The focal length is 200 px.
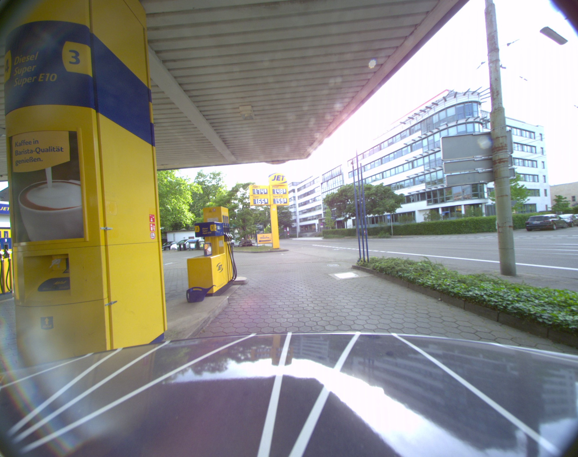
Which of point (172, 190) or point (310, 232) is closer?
point (172, 190)

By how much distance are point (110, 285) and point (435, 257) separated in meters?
13.6

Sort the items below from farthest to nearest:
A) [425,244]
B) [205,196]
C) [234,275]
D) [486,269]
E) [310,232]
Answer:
1. [310,232]
2. [205,196]
3. [425,244]
4. [486,269]
5. [234,275]

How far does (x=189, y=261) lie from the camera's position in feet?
52.1

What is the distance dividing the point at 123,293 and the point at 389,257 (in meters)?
13.1

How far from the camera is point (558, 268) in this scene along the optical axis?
7.17 meters

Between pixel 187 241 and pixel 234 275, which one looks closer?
pixel 234 275

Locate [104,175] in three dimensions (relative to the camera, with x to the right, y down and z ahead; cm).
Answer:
(-188, -56, 206)

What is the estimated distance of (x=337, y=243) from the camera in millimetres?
27272

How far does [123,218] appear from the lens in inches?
88.7

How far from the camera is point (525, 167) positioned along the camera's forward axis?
4198 centimetres

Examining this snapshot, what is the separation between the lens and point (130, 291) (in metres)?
2.27

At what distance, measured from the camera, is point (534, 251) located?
10603 mm

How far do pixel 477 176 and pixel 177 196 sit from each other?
40679 mm

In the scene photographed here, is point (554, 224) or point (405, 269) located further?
point (554, 224)

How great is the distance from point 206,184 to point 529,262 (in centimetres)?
6261

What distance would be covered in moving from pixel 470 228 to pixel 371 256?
63.7ft

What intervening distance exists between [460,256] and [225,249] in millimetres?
11867

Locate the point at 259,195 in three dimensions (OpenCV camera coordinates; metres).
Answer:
(-3.04, -3.53, 20.38)

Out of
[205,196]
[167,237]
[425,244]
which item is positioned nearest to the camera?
[425,244]

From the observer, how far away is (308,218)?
7674 centimetres

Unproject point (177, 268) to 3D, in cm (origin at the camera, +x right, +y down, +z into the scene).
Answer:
(-694, 234, 1256)

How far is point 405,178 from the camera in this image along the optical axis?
38.8 metres
